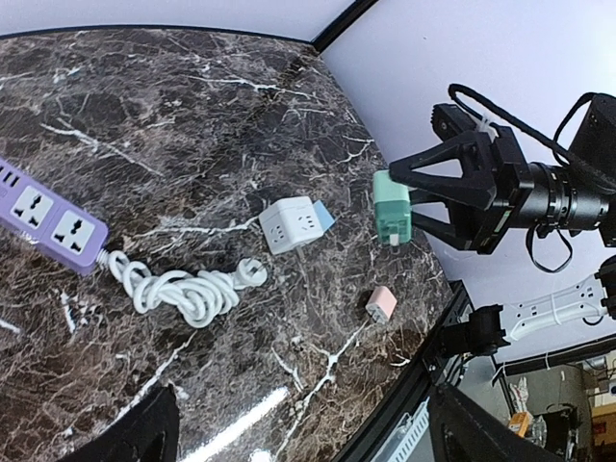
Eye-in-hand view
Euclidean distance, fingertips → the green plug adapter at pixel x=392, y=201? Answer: 17.1 cm.
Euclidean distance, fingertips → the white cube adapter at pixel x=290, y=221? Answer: 31.4 cm.
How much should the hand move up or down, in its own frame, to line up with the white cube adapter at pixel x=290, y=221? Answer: 6.4 cm down.
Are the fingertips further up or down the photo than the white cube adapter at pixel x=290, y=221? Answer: Down.
